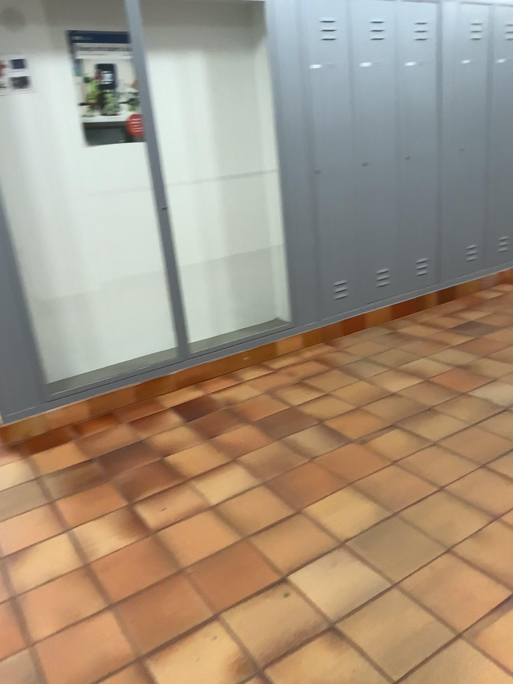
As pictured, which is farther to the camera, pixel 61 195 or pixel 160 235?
pixel 160 235

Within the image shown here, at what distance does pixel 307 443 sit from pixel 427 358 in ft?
3.98

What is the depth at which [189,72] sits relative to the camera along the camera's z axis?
3.49 m

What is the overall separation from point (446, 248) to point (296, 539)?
10.5ft

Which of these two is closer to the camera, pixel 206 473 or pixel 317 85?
pixel 206 473

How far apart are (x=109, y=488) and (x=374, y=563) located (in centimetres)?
119

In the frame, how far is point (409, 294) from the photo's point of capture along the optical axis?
4.43 metres

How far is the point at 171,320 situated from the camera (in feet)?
11.8

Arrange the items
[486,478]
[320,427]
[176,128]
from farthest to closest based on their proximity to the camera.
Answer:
[176,128], [320,427], [486,478]

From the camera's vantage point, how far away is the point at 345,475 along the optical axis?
2375mm

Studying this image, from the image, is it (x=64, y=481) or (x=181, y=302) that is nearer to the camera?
(x=64, y=481)

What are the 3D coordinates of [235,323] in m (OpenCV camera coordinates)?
(-0.14, -0.08, 4.00)

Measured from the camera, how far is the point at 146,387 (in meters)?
3.44

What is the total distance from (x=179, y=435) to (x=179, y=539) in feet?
2.67

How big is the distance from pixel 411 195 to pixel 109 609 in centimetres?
351

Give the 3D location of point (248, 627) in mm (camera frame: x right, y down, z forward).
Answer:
(-20, 871, 1682)

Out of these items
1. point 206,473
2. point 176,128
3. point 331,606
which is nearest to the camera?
point 331,606

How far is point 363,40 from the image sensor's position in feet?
11.9

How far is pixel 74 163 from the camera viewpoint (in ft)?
10.6

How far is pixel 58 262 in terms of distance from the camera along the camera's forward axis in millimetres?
3307

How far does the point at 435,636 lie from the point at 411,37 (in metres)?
3.66

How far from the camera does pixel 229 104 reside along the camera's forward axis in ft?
12.0

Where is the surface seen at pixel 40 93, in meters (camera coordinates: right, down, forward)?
(-1.16, -1.30, 3.06)
